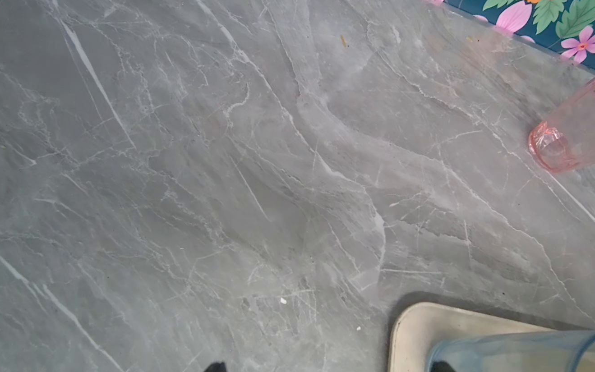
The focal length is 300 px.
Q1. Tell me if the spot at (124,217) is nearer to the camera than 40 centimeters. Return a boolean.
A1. True

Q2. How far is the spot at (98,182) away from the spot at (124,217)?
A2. 3.5 centimeters

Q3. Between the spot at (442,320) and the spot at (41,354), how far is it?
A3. 31.1 centimeters

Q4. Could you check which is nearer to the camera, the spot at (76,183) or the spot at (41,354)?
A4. The spot at (41,354)

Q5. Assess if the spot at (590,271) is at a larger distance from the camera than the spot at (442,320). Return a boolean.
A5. True

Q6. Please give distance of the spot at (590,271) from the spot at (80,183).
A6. 52.2 centimeters

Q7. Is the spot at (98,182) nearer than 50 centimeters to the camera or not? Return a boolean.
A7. True

